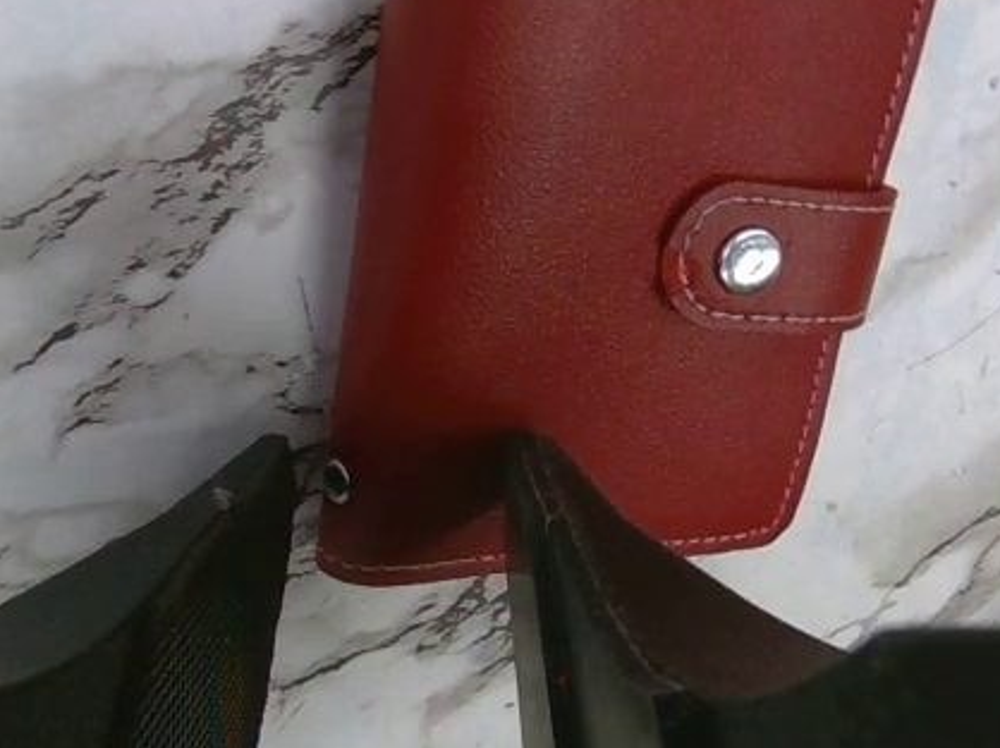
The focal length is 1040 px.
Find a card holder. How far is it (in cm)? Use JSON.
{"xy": [659, 1], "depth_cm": 12.7}
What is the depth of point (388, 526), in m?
0.145
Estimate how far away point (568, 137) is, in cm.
13.0
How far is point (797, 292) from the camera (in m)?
0.147
